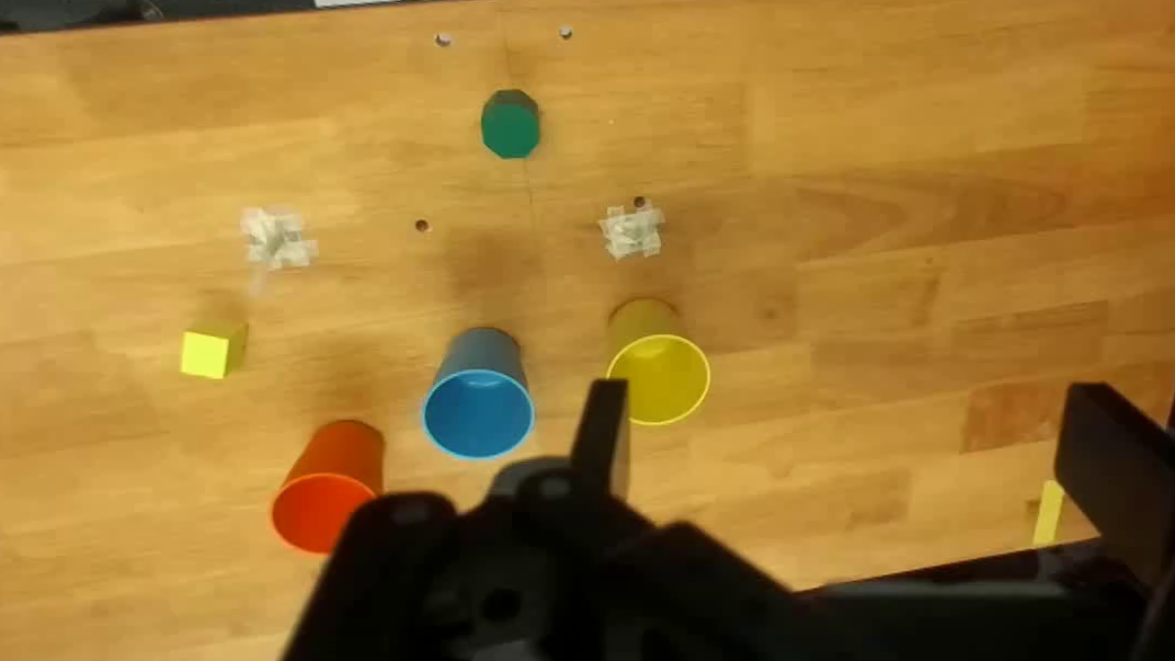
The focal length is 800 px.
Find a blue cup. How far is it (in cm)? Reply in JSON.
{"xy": [478, 413], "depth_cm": 62.1}
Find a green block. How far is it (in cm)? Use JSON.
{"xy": [511, 129], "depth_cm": 52.8}
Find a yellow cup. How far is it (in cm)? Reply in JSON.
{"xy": [664, 376], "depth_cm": 63.3}
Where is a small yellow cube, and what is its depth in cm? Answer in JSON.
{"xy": [214, 352], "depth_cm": 57.2}
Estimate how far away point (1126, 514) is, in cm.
13.7
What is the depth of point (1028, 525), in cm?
85.2
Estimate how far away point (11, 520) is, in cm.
63.7
